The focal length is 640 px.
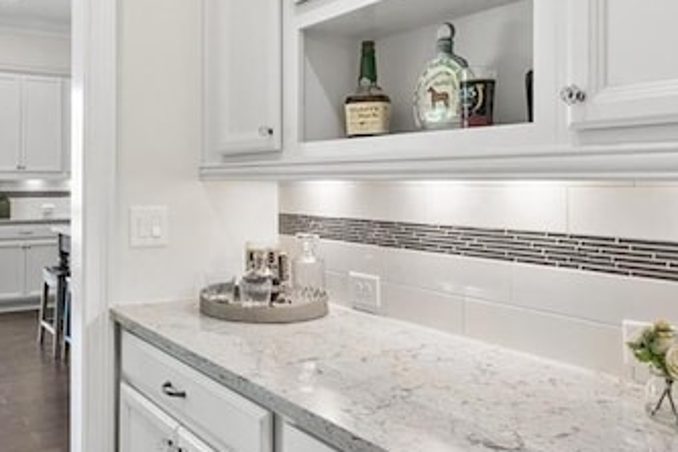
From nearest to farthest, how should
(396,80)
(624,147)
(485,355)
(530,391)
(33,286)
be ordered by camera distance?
1. (624,147)
2. (530,391)
3. (485,355)
4. (396,80)
5. (33,286)

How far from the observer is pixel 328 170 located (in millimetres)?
1598

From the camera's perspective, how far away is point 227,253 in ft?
7.01

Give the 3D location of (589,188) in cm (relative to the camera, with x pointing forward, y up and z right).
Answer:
(145, 8, 51)

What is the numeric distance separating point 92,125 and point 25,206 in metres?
4.84

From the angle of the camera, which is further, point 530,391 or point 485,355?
point 485,355

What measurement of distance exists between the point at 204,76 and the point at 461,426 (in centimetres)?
135

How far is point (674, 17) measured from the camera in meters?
0.96

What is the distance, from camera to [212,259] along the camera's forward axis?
6.88ft

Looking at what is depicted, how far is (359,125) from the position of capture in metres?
1.66

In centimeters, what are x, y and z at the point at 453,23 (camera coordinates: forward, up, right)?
(166, 51, 28)

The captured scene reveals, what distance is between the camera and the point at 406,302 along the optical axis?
185cm

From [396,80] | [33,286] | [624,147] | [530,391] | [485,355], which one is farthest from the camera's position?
[33,286]

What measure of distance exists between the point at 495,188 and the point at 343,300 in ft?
2.10

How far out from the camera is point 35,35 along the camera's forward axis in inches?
236

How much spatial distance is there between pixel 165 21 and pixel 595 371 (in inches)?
59.2

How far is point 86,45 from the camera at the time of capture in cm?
177

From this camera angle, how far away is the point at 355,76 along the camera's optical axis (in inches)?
72.1

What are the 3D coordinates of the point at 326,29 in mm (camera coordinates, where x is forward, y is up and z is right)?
(1688, 522, -37)

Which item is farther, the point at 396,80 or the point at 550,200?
the point at 396,80

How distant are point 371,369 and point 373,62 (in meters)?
0.83

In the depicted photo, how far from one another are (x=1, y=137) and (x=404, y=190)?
520 cm

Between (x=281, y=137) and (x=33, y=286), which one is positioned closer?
(x=281, y=137)
